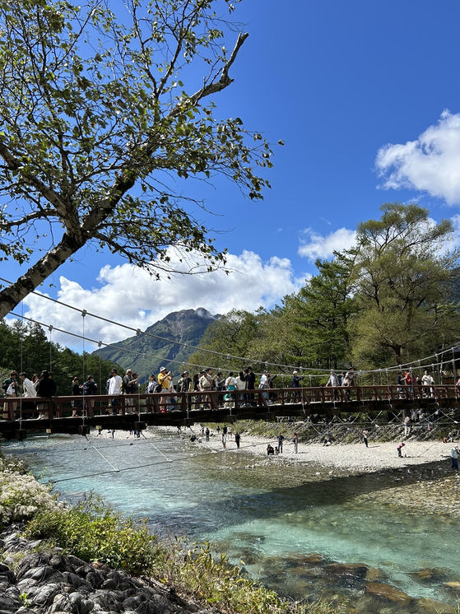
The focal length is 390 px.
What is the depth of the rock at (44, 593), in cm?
395.7
